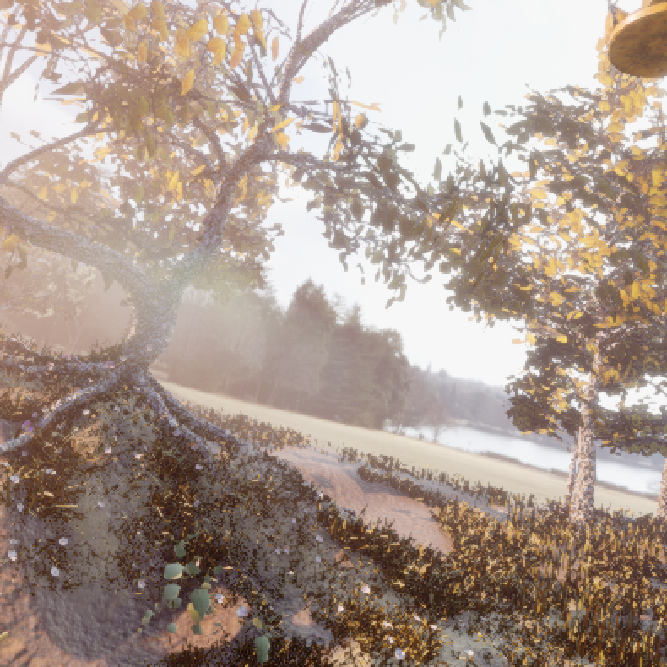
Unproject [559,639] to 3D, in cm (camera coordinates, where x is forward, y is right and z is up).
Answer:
(1831, 730, -989)

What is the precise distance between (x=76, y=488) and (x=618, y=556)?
26.9 metres

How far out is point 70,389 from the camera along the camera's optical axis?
2017 cm

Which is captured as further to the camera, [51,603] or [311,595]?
[311,595]

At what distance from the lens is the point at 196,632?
13.6 metres

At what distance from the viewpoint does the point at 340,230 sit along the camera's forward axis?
32.3m

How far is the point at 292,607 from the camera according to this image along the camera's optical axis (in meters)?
16.4

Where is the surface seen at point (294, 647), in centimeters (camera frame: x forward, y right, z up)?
(1398, -102, -789)

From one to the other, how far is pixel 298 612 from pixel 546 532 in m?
19.4

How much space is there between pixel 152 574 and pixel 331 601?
5.32m

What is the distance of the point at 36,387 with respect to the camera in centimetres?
1942

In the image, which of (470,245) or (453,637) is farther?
(470,245)

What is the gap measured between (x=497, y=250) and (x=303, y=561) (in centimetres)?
1199

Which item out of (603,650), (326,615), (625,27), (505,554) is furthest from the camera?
(505,554)

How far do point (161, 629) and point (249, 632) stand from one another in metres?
2.35

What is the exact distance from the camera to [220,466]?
19.8 meters

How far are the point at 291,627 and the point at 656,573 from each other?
66.3ft

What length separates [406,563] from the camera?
20.8 m

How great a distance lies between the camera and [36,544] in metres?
13.4

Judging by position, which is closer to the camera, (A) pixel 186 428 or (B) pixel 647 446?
(A) pixel 186 428

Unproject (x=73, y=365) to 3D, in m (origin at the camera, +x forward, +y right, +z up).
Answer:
(21.06, -10.31, -1.24)

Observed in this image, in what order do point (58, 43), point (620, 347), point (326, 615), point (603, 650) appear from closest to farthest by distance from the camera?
point (326, 615)
point (603, 650)
point (58, 43)
point (620, 347)

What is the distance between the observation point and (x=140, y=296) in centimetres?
2303
